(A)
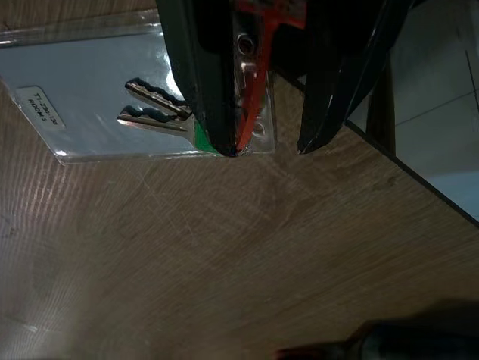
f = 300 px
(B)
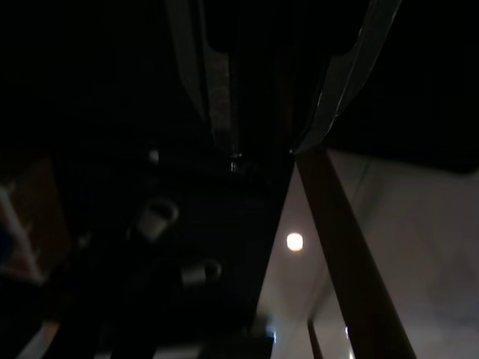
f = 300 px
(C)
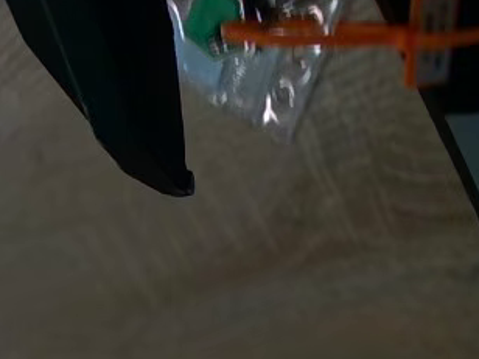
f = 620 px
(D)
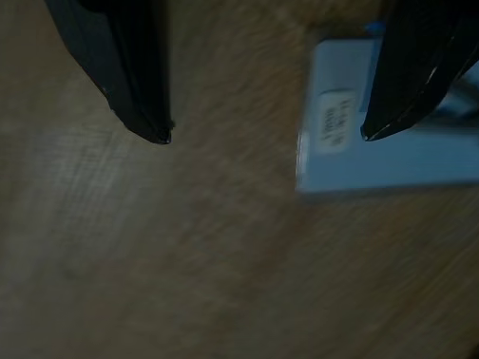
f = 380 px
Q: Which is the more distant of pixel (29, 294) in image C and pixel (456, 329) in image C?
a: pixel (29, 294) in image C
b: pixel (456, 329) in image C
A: a: pixel (29, 294) in image C
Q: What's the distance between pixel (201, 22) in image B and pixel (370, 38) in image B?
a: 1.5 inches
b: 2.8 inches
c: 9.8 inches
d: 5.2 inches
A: a: 1.5 inches
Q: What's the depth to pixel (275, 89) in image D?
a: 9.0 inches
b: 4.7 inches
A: b: 4.7 inches
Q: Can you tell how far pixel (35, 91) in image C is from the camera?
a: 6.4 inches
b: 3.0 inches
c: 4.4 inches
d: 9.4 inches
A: d: 9.4 inches
